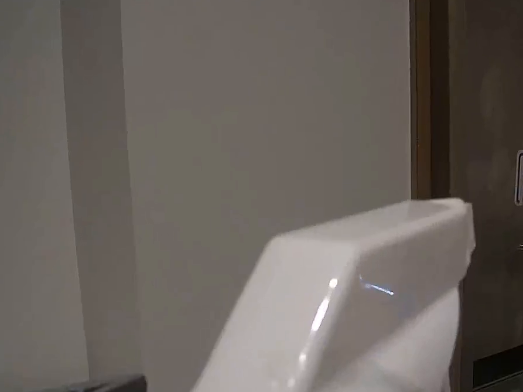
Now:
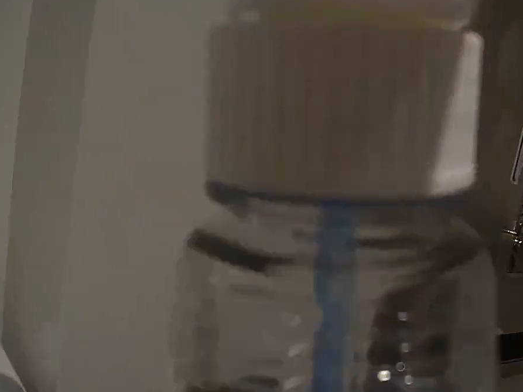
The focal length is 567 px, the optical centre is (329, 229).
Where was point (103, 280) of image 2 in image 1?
[178, 366]
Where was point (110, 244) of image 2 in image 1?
[178, 335]
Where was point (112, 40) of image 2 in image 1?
[149, 172]
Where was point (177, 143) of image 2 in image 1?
[218, 241]
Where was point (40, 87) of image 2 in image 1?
[93, 206]
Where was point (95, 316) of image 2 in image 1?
out of view
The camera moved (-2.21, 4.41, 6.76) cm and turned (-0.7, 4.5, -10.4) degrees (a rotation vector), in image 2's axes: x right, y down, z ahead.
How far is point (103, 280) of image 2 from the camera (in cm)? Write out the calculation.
In image 1: (178, 366)
Lens distortion: small
Without the rotation = (178, 366) rotated by (0.7, -4.5, 10.4) degrees = (107, 328)
Disparity in y = 328 - 280 = 48 px
Pixels from centre = 328 - 229 = 99 px
Depth = (focal length * move down - pixels from centre * move ahead) / disparity = (567 * 4.41 - 99 * 6.76) / 48 = (2500.47 - 669.24) / 48 = 1831.23 / 48 = 38.2 cm
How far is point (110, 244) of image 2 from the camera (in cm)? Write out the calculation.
In image 1: (178, 335)
Lens distortion: small
Without the rotation = (178, 335) rotated by (0.7, -4.5, 10.4) degrees = (113, 297)
Disparity in y = 297 - 244 = 53 px
Pixels from centre = 297 - 229 = 68 px
Depth = (focal length * move down - pixels from centre * move ahead) / disparity = (567 * 4.41 - 68 * 6.76) / 53 = (2500.47 - 459.68) / 53 = 2040.79 / 53 = 38.5 cm
